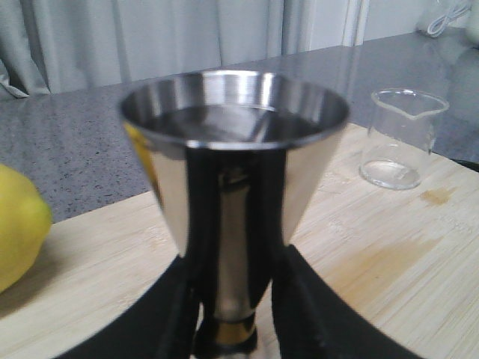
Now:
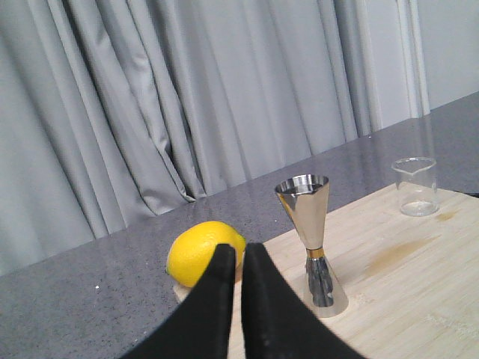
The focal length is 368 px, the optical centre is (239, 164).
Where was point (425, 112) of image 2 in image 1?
[357, 42]
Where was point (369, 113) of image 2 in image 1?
[300, 27]
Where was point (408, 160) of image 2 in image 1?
[399, 92]
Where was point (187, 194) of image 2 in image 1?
[11, 84]
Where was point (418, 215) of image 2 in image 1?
[391, 186]
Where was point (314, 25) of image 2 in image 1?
out of view
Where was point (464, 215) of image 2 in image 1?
[465, 199]
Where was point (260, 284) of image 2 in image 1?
on the gripper
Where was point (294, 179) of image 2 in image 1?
[210, 78]
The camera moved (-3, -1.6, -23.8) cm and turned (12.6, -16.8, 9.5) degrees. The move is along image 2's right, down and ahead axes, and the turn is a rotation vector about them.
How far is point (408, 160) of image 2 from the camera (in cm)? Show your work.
In image 1: (399, 92)
Lens distortion: small
Corrected for the turn = (399, 92) rotated by (-12.6, 16.8, -9.5) degrees = (532, 129)
Parallax in x = 532 − 408 = 124 px
Pixels from centre = 532 − 239 = 293 px
Depth = (focal length × move right − pixels from centre × move ahead) ÷ parallax = (368 × (-3) − 293 × (-23.8)) ÷ 124 = (-1104 − (-6973.4)) ÷ 124 = 5869.4 ÷ 124 = 47.3 cm
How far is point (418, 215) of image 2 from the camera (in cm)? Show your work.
In image 1: (391, 186)
Lens distortion: small
Corrected for the turn = (391, 186) rotated by (-12.6, 16.8, -9.5) degrees = (558, 240)
Parallax in x = 558 − 418 = 140 px
Pixels from centre = 558 − 239 = 319 px
Depth = (focal length × move right − pixels from centre × move ahead) ÷ parallax = (368 × (-3) − 319 × (-23.8)) ÷ 140 = (-1104 − (-7592.2)) ÷ 140 = 6488.2 ÷ 140 = 46.3 cm
